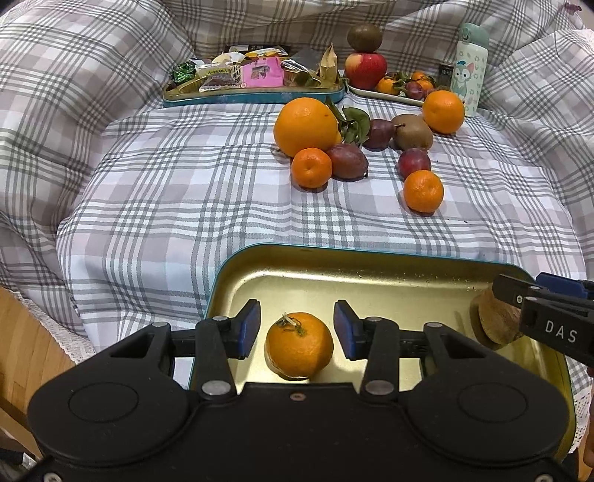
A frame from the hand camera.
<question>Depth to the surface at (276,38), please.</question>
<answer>468 millimetres or so.</answer>
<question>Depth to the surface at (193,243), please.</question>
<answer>231 millimetres or so.</answer>
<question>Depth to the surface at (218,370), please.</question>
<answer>67 millimetres or so.</answer>
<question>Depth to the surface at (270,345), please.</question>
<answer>166 millimetres or so.</answer>
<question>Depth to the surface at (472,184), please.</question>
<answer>293 millimetres or so.</answer>
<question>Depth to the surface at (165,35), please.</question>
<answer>382 millimetres or so.</answer>
